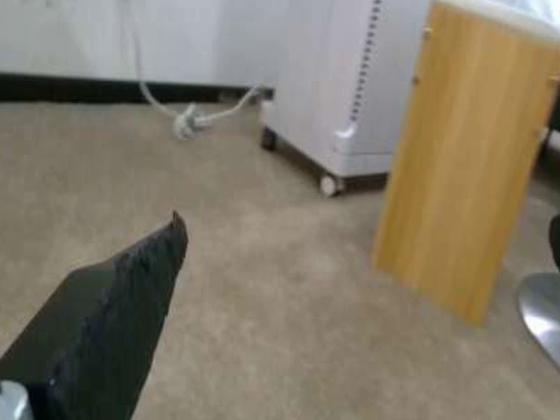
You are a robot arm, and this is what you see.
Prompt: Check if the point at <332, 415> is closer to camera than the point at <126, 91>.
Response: yes

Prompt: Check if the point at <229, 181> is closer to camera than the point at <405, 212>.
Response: no

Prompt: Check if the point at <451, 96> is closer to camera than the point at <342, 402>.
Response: no

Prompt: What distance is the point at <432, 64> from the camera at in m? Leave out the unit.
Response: 0.652

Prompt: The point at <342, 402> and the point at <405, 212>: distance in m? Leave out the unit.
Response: 0.309

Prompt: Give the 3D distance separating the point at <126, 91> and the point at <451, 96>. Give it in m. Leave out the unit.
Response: 0.759

